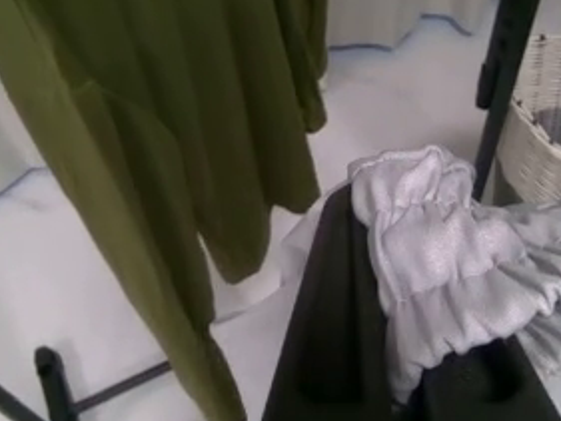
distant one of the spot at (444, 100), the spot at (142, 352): The spot at (444, 100).
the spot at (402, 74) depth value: 1.51 m.
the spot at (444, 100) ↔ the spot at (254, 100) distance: 0.91 m.
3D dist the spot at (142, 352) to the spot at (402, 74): 0.86 m.
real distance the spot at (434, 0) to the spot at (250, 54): 1.08 m.
